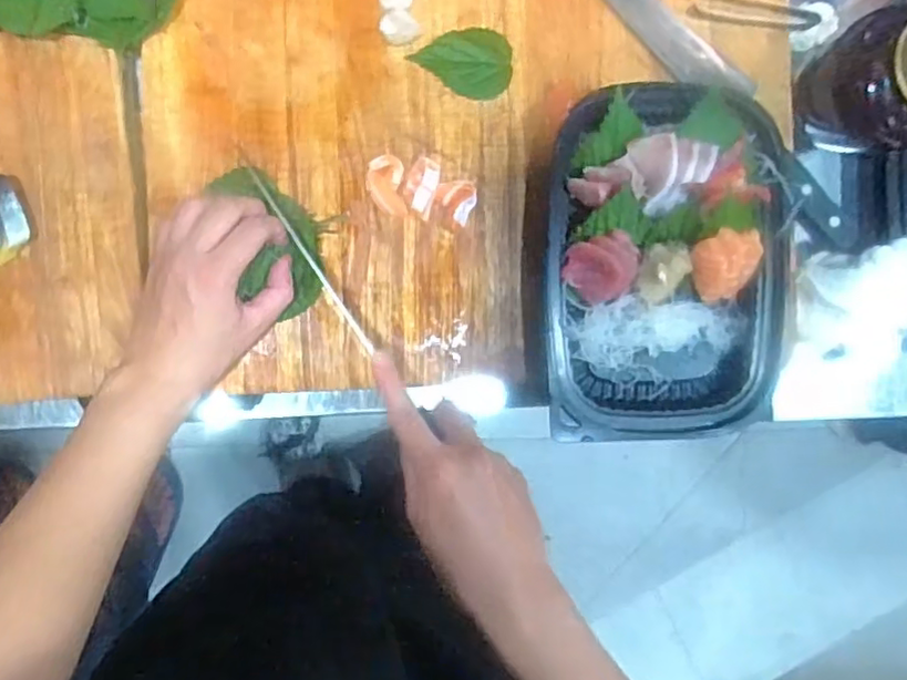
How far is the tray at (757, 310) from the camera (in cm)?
50.6
